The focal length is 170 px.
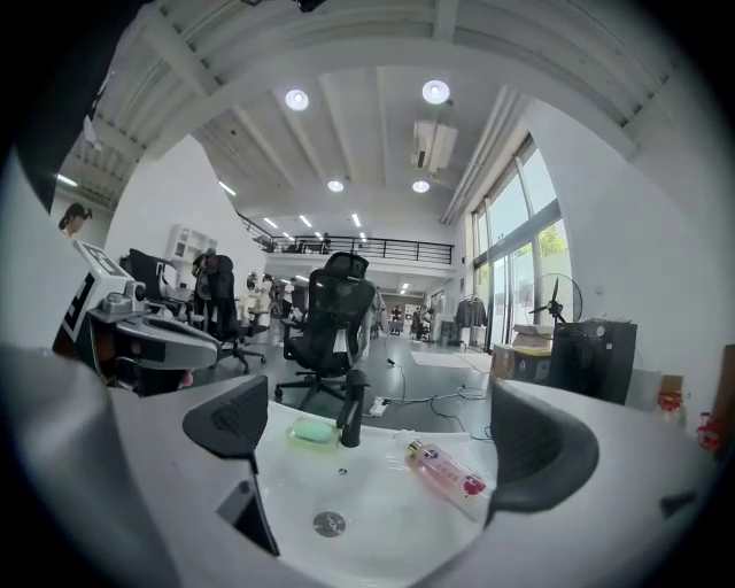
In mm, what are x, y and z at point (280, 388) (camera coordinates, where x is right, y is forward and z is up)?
(-792, 1303, -778)

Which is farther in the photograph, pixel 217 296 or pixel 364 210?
pixel 364 210

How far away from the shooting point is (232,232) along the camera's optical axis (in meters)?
3.72

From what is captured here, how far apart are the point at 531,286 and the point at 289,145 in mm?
8042

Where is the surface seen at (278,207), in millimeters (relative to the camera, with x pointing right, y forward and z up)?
(-4266, 6806, 4149)

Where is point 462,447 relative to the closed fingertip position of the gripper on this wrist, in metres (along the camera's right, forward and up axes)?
(0.232, 0.222, -0.321)

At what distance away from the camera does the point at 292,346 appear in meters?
1.19

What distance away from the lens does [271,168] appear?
5.39m

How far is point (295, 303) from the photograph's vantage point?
334.8 cm

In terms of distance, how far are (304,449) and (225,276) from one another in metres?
1.88

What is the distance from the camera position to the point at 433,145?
3.73m

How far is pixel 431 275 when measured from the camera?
21.538 ft

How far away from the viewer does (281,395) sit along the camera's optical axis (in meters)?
1.30

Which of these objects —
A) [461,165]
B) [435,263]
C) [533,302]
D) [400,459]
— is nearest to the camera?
[400,459]

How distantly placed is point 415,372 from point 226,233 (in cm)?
526.1

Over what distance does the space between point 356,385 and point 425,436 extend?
0.818 ft

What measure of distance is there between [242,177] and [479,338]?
10.94 m

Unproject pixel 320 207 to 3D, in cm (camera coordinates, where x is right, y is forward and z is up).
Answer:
(-222.9, 685.4, 395.3)

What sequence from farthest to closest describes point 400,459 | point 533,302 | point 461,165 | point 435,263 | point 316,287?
point 435,263
point 461,165
point 533,302
point 316,287
point 400,459

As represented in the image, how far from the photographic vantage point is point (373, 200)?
6.68 meters

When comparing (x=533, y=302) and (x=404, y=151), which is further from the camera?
(x=404, y=151)

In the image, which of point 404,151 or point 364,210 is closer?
point 404,151

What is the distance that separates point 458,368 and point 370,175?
7.08 m

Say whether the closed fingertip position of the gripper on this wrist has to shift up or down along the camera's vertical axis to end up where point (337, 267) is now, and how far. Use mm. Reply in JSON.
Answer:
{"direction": "up", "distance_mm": 268}

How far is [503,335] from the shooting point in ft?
11.27

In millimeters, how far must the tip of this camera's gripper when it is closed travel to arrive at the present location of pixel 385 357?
3223

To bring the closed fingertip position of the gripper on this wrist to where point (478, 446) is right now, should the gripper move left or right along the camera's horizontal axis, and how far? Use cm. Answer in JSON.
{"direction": "right", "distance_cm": 72.8}
